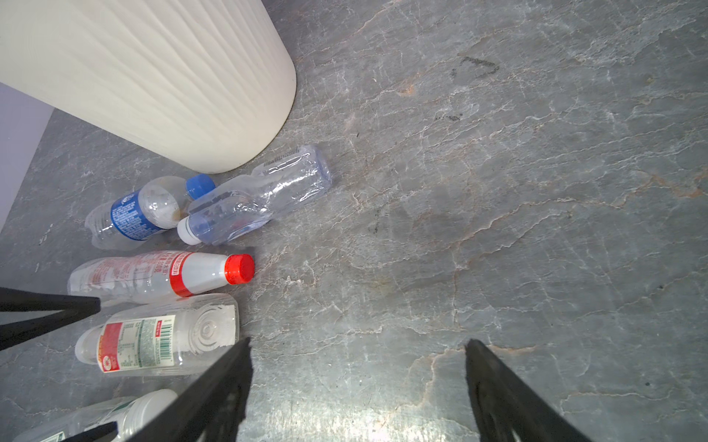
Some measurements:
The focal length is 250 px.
(1) Could you estimate how far the bottle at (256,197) is from the gripper's fingertips in each direction? Please give signed x, y, z in centimeters, where the axes are x right, y down, z forward.
Solution: (-10.3, -6.6, 15.9)
